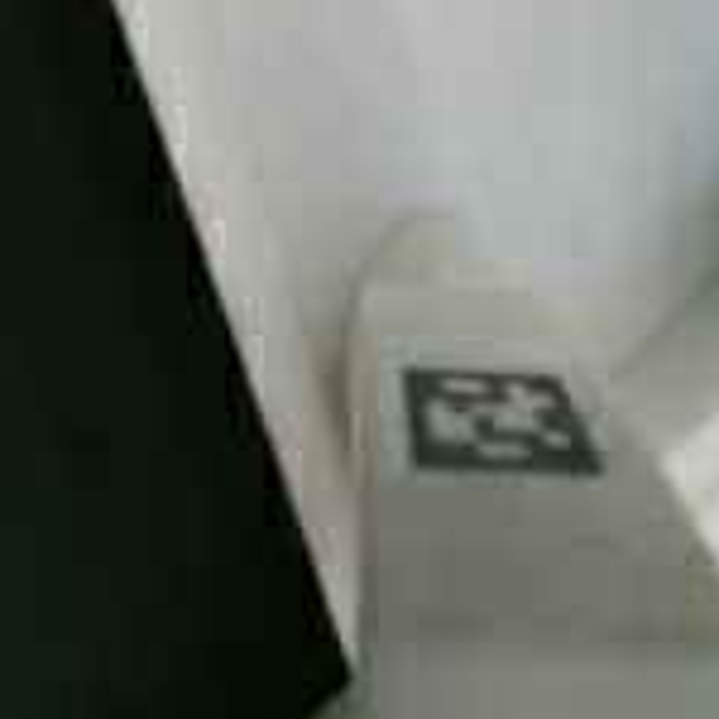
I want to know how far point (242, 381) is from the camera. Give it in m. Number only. 0.148
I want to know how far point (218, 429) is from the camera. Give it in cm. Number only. 14.9
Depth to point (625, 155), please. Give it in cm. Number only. 14.3
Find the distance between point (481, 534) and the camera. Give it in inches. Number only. 2.7
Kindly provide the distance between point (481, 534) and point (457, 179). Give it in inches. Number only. 3.1
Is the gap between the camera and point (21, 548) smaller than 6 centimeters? No
